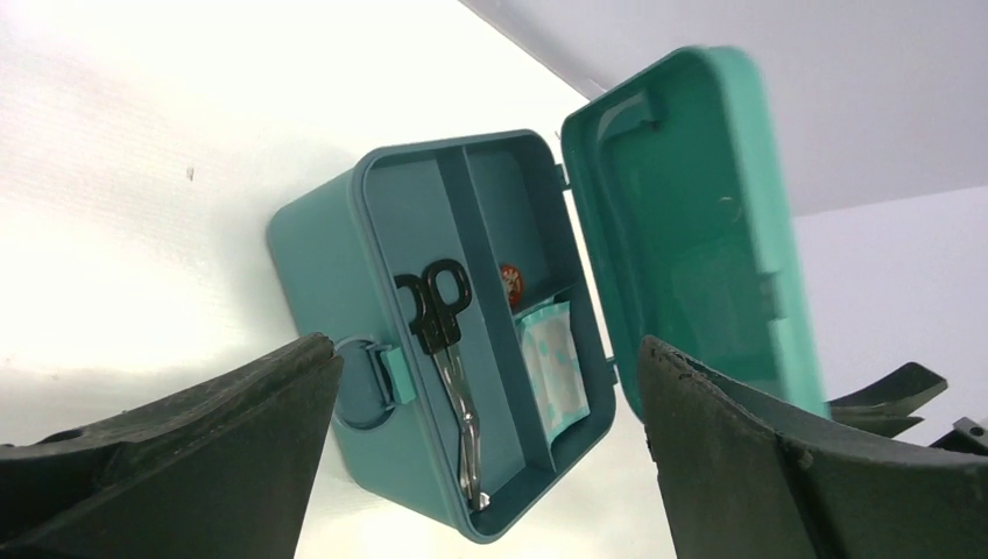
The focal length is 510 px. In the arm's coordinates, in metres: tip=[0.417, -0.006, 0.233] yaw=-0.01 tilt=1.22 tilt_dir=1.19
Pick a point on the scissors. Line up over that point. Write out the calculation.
Scissors: at (433, 325)
Where the gripper would land: (237, 357)
Offset right in the image ≈ 0.069 m
Offset up in the image ≈ 0.018 m
Image right, in the arm's axes = (cos(yaw), sin(yaw)) = (cos(-0.01), sin(-0.01)) = (1.000, -0.010)
Image up, in the arm's axes = (-sin(yaw), cos(yaw)) = (0.010, 1.000)
Move = offset right × image right + offset up × image up = 0.069 × (1.000, -0.010) + 0.018 × (0.010, 1.000) = (0.069, 0.017) m
Goal = tip + move = (0.417, -0.006) + (0.069, 0.017) = (0.486, 0.011) m
Length of the move = √(0.069² + 0.017²) = 0.071 m
Already lined up (within 0.02 m)? 0.071 ≥ 0.02, so no
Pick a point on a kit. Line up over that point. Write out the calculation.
Kit: at (427, 255)
Where the gripper would land: (237, 357)
Offset right in the image ≈ 0.065 m
Offset up in the image ≈ 0.059 m
Image right, in the arm's axes = (cos(yaw), sin(yaw)) = (cos(-0.01), sin(-0.01)) = (1.000, -0.010)
Image up, in the arm's axes = (-sin(yaw), cos(yaw)) = (0.010, 1.000)
Move = offset right × image right + offset up × image up = 0.065 × (1.000, -0.010) + 0.059 × (0.010, 1.000) = (0.066, 0.058) m
Goal = tip + move = (0.417, -0.006) + (0.066, 0.058) = (0.483, 0.052) m
Length of the move = √(0.066² + 0.058²) = 0.088 m
Already lined up (within 0.02 m)? 0.088 ≥ 0.02, so no
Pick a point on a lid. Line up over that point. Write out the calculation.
Lid: at (667, 142)
Where the gripper would land: (237, 357)
Offset right in the image ≈ 0.134 m
Offset up in the image ≈ 0.111 m
Image right, in the arm's axes = (cos(yaw), sin(yaw)) = (cos(-0.01), sin(-0.01)) = (1.000, -0.010)
Image up, in the arm's axes = (-sin(yaw), cos(yaw)) = (0.010, 1.000)
Move = offset right × image right + offset up × image up = 0.134 × (1.000, -0.010) + 0.111 × (0.010, 1.000) = (0.135, 0.110) m
Goal = tip + move = (0.417, -0.006) + (0.135, 0.110) = (0.552, 0.104) m
Length of the move = √(0.135² + 0.110²) = 0.174 m
Already lined up (within 0.02 m)? 0.174 ≥ 0.02, so no
